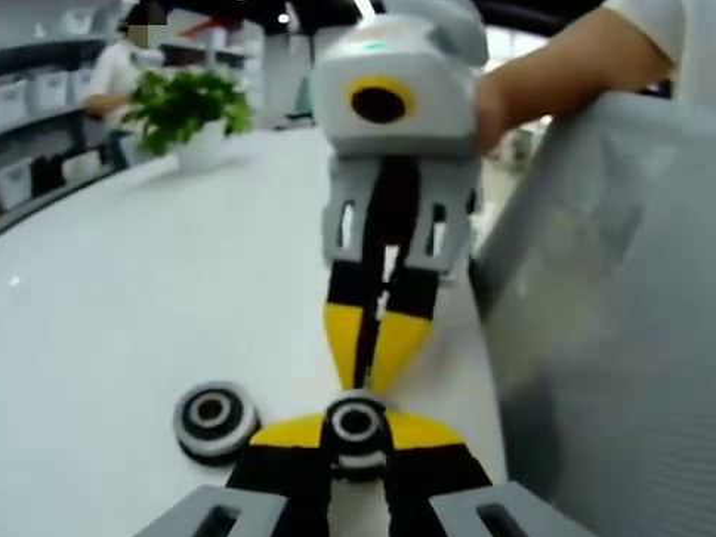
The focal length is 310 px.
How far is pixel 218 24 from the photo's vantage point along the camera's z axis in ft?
8.924

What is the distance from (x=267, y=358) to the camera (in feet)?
0.595

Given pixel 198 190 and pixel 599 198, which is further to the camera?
pixel 198 190

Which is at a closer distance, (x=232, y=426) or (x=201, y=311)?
(x=232, y=426)

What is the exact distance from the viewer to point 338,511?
102 mm

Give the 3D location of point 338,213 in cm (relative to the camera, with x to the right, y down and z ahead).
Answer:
(-1.0, -2.9, 16.4)

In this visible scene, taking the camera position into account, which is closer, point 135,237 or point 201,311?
point 201,311

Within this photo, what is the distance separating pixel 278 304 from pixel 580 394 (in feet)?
0.690

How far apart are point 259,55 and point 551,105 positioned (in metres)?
4.777

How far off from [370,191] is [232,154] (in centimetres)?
95.8

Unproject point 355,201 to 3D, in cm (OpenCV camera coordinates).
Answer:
(-0.1, -3.5, 16.2)

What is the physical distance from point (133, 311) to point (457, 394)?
252mm

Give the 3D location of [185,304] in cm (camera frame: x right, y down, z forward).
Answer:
(-13.9, 2.9, 22.7)

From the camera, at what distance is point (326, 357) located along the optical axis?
18.4 centimetres

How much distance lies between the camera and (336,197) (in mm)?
166

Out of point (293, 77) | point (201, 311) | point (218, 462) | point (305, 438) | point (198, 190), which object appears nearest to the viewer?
point (305, 438)

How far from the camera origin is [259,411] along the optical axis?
0.147m

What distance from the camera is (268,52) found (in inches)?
160.04

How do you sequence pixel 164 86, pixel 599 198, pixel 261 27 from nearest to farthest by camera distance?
pixel 599 198 < pixel 164 86 < pixel 261 27

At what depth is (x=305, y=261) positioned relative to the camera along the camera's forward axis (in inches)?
11.38

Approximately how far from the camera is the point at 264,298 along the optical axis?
0.237 meters

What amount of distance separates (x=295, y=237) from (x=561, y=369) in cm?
28.0

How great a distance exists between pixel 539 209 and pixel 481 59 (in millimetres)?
142
